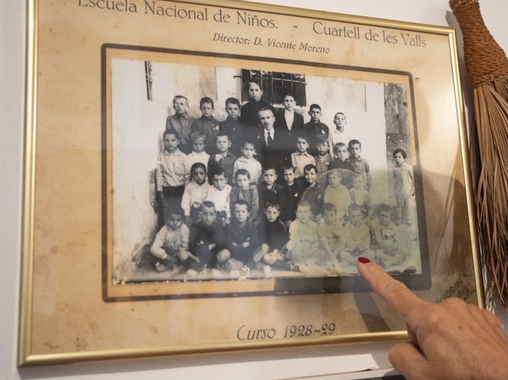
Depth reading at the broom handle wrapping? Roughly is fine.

About 0.75 m from the camera.

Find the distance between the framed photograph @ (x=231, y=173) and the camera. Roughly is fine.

About 0.66 m.

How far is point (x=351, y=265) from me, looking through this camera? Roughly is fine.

0.68 m, roughly.

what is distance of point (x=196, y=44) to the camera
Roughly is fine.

Approximately 0.68 m.

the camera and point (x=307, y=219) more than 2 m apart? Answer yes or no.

no

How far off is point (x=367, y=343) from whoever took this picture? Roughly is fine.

Roughly 0.69 m from the viewpoint.

